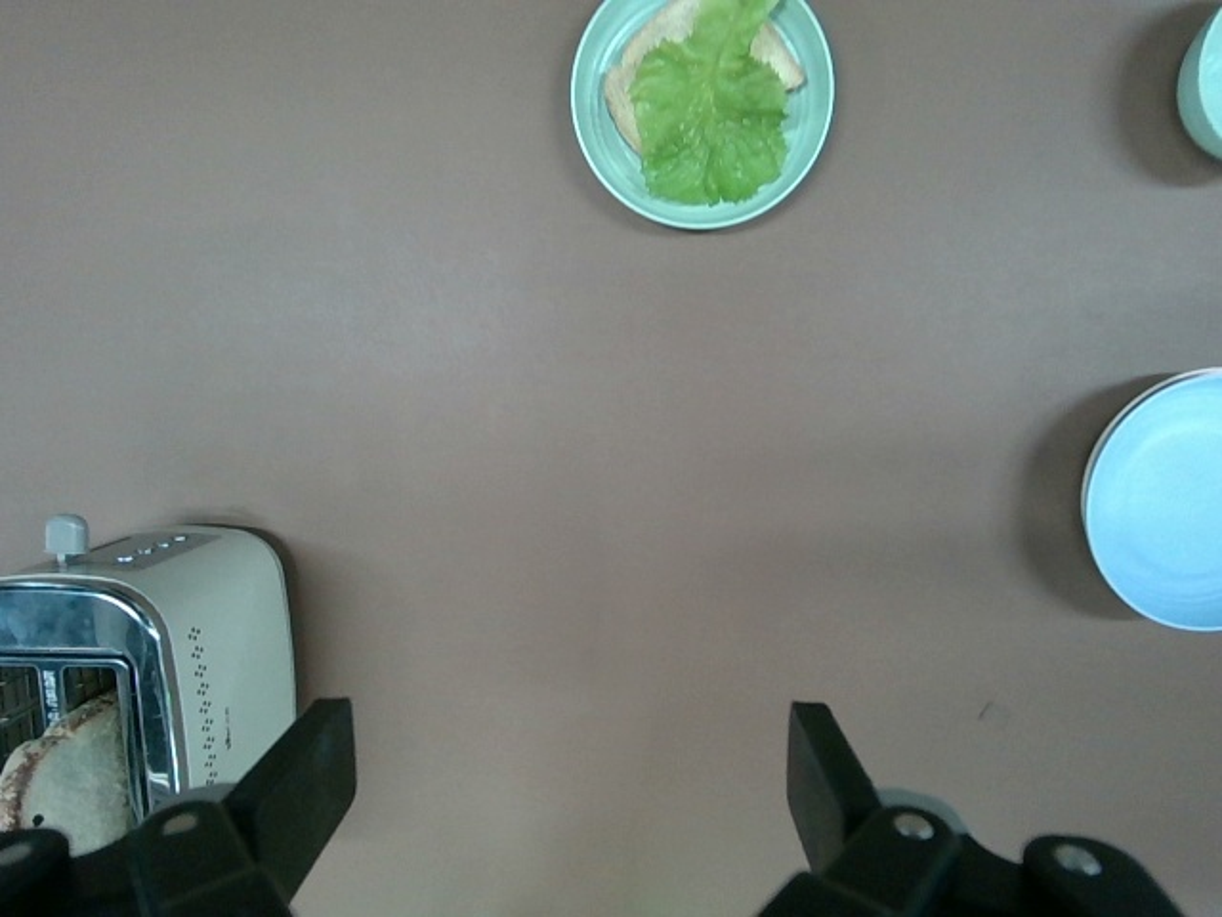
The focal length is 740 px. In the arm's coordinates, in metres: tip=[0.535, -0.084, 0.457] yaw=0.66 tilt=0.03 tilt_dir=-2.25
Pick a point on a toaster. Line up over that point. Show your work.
Toaster: at (167, 619)
Going straight down, the gripper lands at: (623, 488)
Error right in the image ≈ -0.294 m
Error up in the image ≈ -0.061 m
Image right, in the arm's axes = (cos(yaw), sin(yaw)) = (cos(0.66), sin(0.66)) = (0.790, 0.613)
Image up, in the arm's axes = (-sin(yaw), cos(yaw)) = (-0.613, 0.790)
Move = error right × image right + error up × image up = -0.294 × (0.790, 0.613) + (-0.061) × (-0.613, 0.790) = (-0.195, -0.228) m
New position = tip + move = (0.535, -0.084) + (-0.195, -0.228) = (0.340, -0.312) m
Length of the move = √((-0.195)² + (-0.228)²) = 0.300 m
Lined up before moving (within 0.02 m)? 0.300 ≥ 0.02, so no
